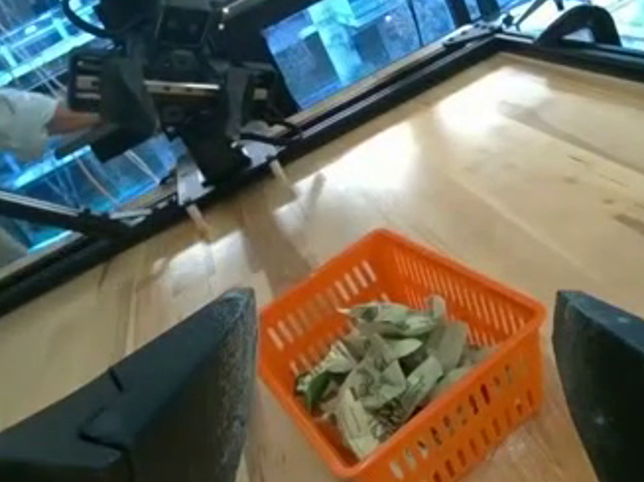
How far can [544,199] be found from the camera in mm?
450

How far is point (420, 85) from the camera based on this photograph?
75.4 centimetres

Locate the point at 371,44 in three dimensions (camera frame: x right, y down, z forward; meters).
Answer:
(0.245, -0.973, 3.082)

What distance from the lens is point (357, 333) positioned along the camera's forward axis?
353 mm

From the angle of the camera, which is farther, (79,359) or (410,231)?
(79,359)

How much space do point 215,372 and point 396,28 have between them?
10.478 ft

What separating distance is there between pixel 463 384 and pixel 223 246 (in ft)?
1.350

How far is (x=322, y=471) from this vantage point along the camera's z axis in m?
0.332

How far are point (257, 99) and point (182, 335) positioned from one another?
1.848 feet

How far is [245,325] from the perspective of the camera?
96mm

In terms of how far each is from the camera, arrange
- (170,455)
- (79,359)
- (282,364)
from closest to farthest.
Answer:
(170,455), (282,364), (79,359)

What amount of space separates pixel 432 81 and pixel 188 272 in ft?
1.210

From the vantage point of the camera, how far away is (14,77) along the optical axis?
2.696m

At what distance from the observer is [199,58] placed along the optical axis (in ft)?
1.928

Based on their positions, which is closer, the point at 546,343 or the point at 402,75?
the point at 546,343

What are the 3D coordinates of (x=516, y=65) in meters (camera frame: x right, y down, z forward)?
(0.221, -0.198, 0.699)

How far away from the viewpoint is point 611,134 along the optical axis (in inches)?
18.88
